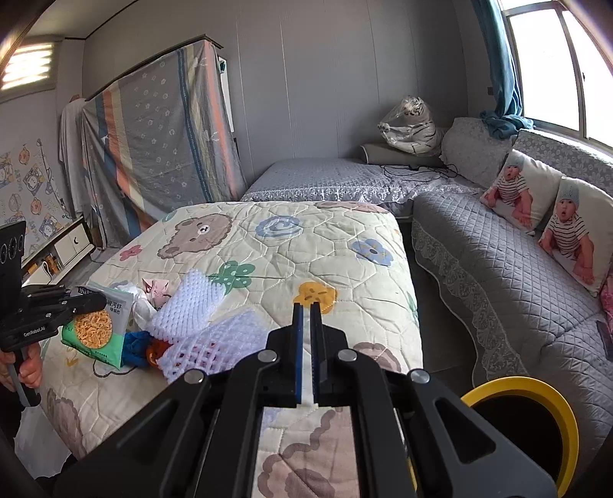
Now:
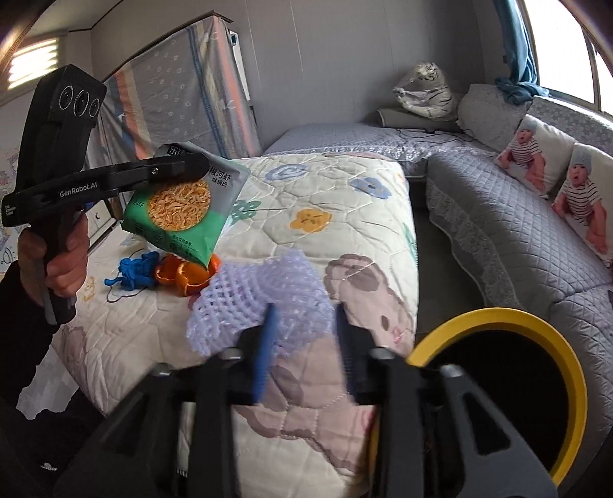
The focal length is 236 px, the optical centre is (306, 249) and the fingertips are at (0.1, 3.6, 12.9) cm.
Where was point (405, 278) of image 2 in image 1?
[413, 357]
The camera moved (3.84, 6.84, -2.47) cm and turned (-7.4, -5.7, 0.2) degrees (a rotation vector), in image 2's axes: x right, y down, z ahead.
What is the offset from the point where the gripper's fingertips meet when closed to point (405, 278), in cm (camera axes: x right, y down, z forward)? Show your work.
In image 1: (413, 357)
Lens distortion: too large to triangulate
Depth by eye ≈ 29.0 cm
Right of the camera ≈ 13.0 cm
Down from the camera ≈ 3.9 cm
From the fingertips = (right, down, depth) - fingertips = (13.0, 3.9, 29.0) - (0.1, 3.6, 12.9) = (12.9, 0.3, 16.1) cm
Would the fingertips close on that exact spot? no
